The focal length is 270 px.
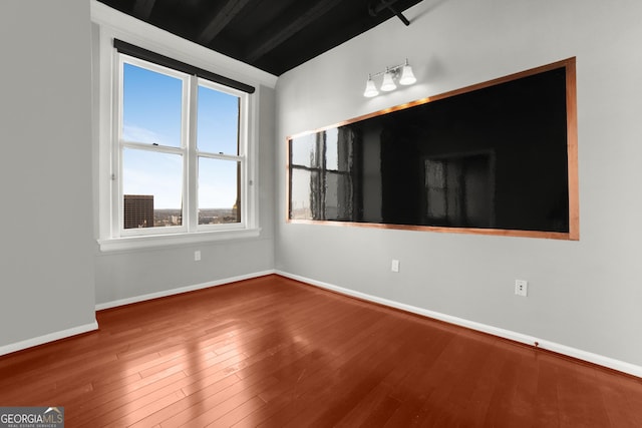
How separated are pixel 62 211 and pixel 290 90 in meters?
2.93

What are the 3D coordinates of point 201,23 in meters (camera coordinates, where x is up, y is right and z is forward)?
(2.12, -1.33, 3.03)

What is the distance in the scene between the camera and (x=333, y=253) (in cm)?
334

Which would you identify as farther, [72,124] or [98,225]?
[98,225]

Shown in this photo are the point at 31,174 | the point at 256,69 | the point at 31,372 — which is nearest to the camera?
the point at 31,372

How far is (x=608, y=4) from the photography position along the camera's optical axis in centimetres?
172

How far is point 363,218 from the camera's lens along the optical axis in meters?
3.04

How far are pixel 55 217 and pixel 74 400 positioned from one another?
4.54 ft

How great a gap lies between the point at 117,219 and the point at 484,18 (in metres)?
3.84

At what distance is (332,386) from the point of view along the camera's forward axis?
1550 mm

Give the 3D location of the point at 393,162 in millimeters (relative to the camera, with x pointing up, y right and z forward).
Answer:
(518, 736, 2758)

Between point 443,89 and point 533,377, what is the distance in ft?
7.32

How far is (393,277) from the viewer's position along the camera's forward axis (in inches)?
109

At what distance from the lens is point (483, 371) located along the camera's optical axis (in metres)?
1.71

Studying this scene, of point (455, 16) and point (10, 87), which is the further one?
point (455, 16)

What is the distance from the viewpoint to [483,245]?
7.28ft

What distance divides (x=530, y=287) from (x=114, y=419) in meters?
2.65

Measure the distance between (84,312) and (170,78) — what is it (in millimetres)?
2618

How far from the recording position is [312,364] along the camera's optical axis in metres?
1.77

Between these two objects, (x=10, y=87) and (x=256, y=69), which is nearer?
(x=10, y=87)

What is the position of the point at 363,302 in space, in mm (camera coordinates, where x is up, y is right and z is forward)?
(-955, 461, 2947)

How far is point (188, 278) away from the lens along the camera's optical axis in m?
3.30

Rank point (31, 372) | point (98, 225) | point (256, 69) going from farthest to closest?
point (256, 69) → point (98, 225) → point (31, 372)
